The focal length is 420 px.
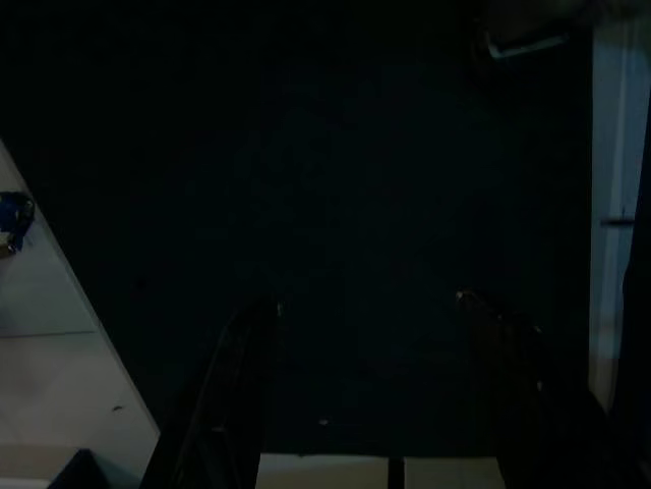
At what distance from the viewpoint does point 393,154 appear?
1.494 feet

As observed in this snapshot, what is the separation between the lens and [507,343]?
83mm

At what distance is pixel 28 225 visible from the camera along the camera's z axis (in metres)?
0.602

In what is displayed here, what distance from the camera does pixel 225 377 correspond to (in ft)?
0.247

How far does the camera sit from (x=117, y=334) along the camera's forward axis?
2.209 ft

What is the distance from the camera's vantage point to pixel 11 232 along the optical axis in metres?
0.577

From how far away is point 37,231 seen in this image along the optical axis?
60.6 cm

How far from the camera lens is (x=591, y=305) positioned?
1.582 feet
